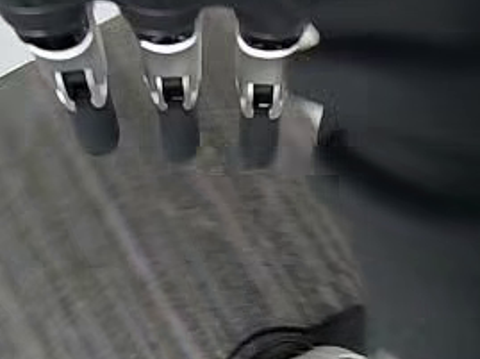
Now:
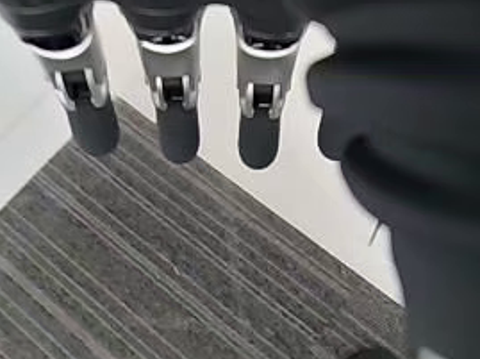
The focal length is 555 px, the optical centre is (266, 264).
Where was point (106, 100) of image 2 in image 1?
on the gripper
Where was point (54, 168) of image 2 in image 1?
[120, 24]
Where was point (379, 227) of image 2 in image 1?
hidden
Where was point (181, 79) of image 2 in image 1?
on the gripper
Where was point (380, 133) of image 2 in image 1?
on the gripper
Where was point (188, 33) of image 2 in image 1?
on the gripper
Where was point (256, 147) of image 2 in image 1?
on the gripper
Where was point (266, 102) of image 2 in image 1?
on the gripper
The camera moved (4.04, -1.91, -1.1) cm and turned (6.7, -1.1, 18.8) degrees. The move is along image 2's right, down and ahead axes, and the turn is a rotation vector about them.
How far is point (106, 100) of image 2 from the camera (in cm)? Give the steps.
Match in image 1: it moves with the camera, so can't triangulate
Estimated depth ≈ 16.7 cm
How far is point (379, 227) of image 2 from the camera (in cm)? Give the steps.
Match in image 1: hidden, so can't triangulate
Estimated depth ≈ 59.2 cm
